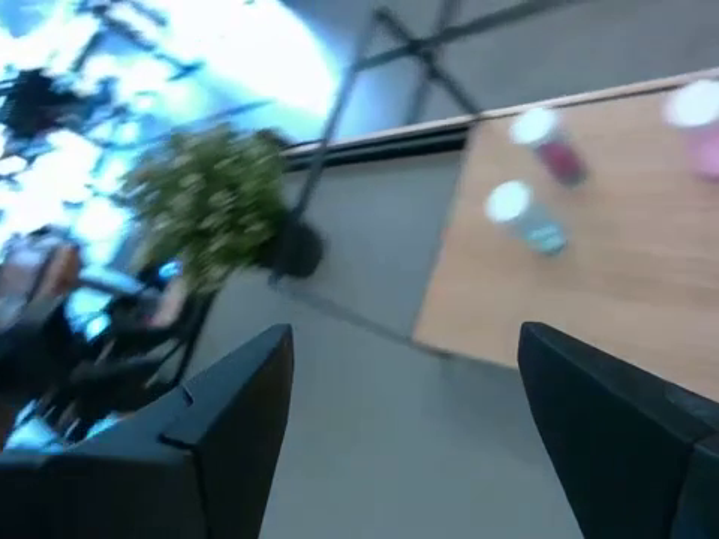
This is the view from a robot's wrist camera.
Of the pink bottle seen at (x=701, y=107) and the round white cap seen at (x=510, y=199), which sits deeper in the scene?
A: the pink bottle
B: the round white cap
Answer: B: the round white cap
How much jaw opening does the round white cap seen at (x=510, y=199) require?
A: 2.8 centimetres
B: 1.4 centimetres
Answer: A: 2.8 centimetres
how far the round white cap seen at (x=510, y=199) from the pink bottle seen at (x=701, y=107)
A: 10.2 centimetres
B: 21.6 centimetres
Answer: A: 10.2 centimetres
